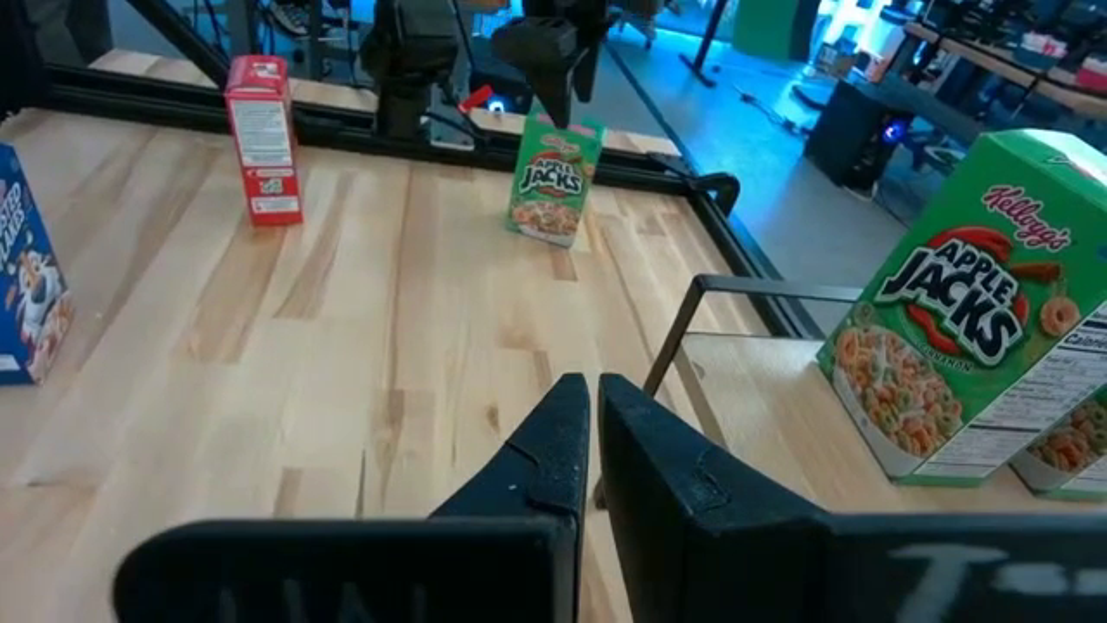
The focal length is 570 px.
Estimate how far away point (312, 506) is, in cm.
31.8
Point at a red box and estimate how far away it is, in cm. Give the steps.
Pixel: (260, 94)
Opposite edges: (254, 57), (270, 224)
Apparent span = sqrt((270 - 254)^2 + (224 - 57)^2) = 168 px
True span: about 13.4 cm
Distance = focal length * true span / apparent span = 570 * 13.4 / 168 = 45.5 cm
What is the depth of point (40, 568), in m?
0.27
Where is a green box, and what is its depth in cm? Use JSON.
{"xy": [559, 153], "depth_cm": 52.2}
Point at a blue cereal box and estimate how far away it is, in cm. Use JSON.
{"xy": [37, 314], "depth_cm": 32.9}
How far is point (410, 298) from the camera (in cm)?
46.8
